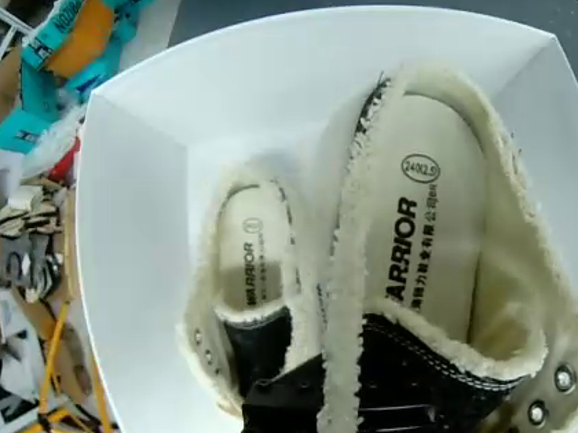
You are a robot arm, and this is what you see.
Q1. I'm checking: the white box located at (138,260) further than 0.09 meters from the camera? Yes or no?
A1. Yes

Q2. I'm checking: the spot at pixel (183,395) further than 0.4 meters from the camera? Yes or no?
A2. No

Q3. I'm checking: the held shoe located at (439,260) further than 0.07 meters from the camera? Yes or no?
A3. Yes

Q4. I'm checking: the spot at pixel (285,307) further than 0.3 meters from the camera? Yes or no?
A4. No

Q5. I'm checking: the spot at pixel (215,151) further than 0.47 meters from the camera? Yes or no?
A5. No

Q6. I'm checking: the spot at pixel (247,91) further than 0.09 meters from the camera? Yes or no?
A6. Yes

